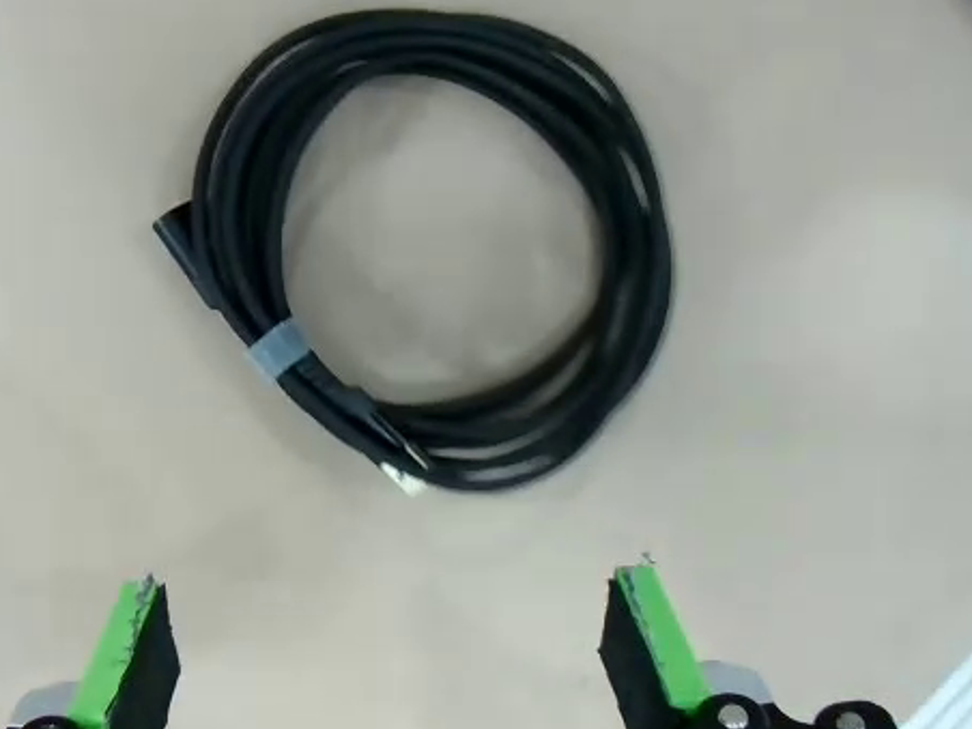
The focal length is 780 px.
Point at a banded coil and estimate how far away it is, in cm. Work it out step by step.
Pixel: (276, 355)
Endpoints: (251, 66), (631, 392)
Apparent span = √((631 - 251)² + (392 - 66)²) = 501 px
Physical span ≈ 14.6 cm
Depth = focal length · physical span / apparent span = 780 · 14.6 / 501 = 22.7 cm
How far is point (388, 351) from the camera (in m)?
0.23
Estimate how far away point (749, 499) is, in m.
0.24
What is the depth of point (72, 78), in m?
0.22
